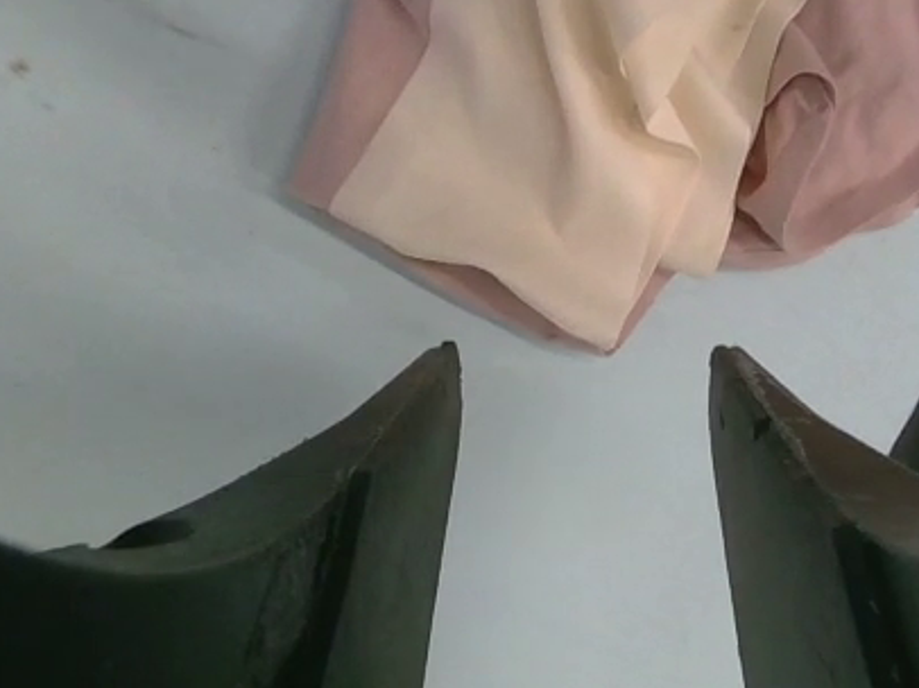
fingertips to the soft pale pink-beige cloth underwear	0.082 meters
